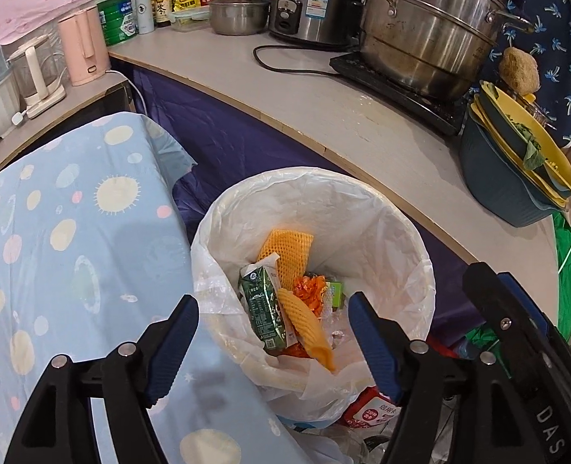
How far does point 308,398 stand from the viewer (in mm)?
174

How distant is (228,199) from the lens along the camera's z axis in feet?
0.87

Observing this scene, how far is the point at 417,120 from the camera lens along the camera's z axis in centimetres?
41.2

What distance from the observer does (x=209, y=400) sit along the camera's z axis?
0.616 feet

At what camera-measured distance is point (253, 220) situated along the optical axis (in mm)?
332

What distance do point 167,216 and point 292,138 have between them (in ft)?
0.66

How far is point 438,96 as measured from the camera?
37.9 centimetres

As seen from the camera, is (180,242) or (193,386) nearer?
(193,386)

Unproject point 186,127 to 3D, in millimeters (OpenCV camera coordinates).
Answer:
(-277, -296, 649)

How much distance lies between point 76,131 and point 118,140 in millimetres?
123

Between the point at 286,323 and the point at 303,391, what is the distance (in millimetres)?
177

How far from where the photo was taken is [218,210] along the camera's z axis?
25.7 centimetres

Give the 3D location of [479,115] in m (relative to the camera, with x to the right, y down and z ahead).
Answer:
(0.279, -0.162, 0.263)

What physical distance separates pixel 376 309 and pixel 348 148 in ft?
0.72

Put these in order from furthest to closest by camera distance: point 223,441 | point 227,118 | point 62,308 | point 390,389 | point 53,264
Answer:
point 227,118 → point 53,264 → point 62,308 → point 223,441 → point 390,389

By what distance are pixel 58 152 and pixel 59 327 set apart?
0.31 m

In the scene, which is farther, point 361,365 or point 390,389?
point 361,365

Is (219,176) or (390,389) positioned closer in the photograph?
(390,389)

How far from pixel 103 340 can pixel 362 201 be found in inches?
13.29

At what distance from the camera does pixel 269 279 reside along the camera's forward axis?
1.187 ft

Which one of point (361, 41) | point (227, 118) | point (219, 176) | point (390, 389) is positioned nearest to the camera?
point (390, 389)

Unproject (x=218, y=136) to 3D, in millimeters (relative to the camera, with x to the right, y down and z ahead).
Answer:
(-163, -235, 590)

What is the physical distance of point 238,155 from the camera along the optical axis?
593 mm
